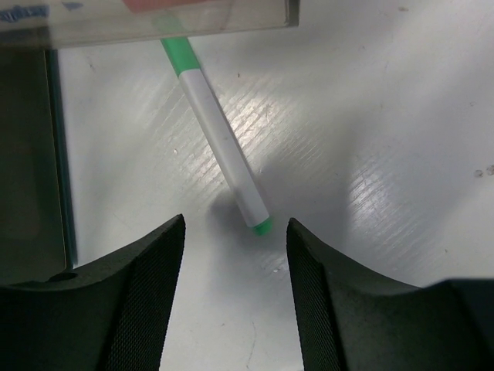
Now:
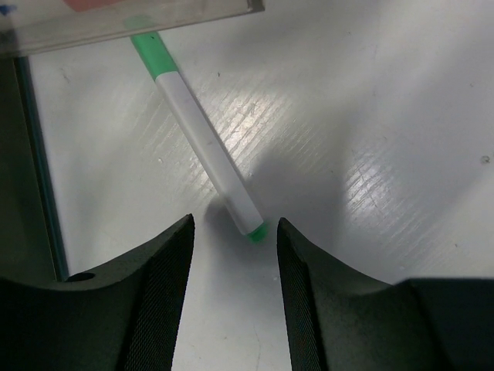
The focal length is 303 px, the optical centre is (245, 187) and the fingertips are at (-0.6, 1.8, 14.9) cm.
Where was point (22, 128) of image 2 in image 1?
[47, 112]
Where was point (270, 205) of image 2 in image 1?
[277, 201]
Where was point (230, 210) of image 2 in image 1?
[239, 202]
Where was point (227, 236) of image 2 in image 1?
[232, 228]
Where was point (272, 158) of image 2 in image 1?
[282, 158]
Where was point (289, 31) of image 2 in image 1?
[307, 41]
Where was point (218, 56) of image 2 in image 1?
[239, 58]
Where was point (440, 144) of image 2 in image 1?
[439, 156]
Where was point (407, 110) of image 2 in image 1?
[412, 122]
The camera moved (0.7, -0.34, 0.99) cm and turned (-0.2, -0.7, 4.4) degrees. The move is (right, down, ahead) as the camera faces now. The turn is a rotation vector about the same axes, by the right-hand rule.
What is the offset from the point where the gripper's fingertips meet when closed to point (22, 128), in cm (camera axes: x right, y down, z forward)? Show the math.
Match in image 1: (47, 112)
Lens distortion: small
Without the rotation = (47, 112) rotated by (0.2, 0.7, -4.4) degrees = (47, 127)
Disparity in x = 47 - 22 = 25 px
Pixels from centre = 47 - 245 = -198 px
Depth = (focal length · move right - pixels from centre · move ahead) / disparity = (303 · 0.7 - (-198) · 0.99) / 25 = (212.1 - (-196.02)) / 25 = 408.12 / 25 = 16.3 cm
Right of the camera ≈ -12.2 cm
Down from the camera ≈ -3.2 cm
From the fingertips = (right, down, depth) - fingertips = (-12.2, -3.2, 16.3) - (-0.6, 1.8, 14.9) = (-11.6, -5.0, 1.4) cm
Is that point where the fingertips would close? no
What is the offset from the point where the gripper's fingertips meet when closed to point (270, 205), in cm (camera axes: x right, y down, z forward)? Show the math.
Match in image 1: (277, 201)
Lens distortion: small
Without the rotation = (277, 201) rotated by (0.2, 0.7, -4.4) degrees = (282, 197)
Disparity in x = 282 - 270 = 12 px
Pixels from centre = 282 - 245 = 37 px
Depth = (focal length · move right - pixels from centre · move ahead) / disparity = (303 · 0.7 - 37 · 0.99) / 12 = (212.1 - 36.63) / 12 = 175.47 / 12 = 14.6 cm
Right of the camera = (x - centre x) · depth / focal length = (270 - 245) · 14.6 / 303 = 1.2 cm
Down from the camera = (y - centre y) · depth / focal length = (205 - 187) · 14.6 / 303 = 0.9 cm
From the fingertips = (right, down, depth) - fingertips = (1.2, 0.9, 14.6) - (-0.6, 1.8, 14.9) = (1.8, -0.9, -0.3) cm
Is that point where the fingertips would close? yes
